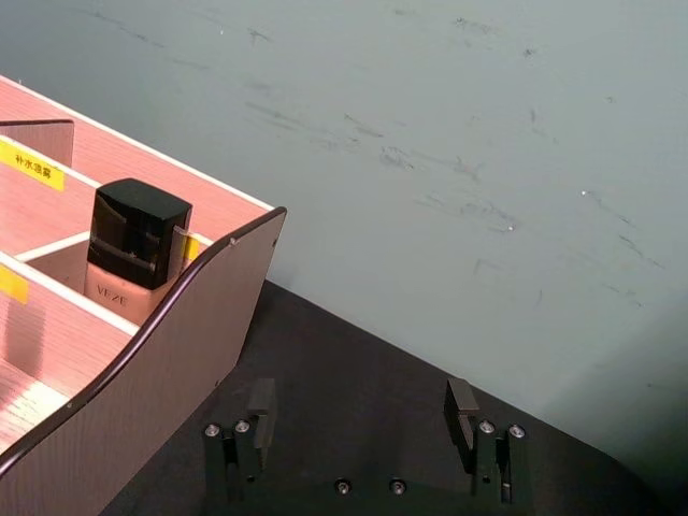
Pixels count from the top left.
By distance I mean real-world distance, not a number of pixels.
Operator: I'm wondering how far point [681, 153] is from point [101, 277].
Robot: 402 mm
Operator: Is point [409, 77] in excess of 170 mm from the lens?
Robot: yep
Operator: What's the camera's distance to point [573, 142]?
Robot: 338 mm
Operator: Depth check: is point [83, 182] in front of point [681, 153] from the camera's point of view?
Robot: yep
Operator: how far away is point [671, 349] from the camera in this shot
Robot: 370 mm
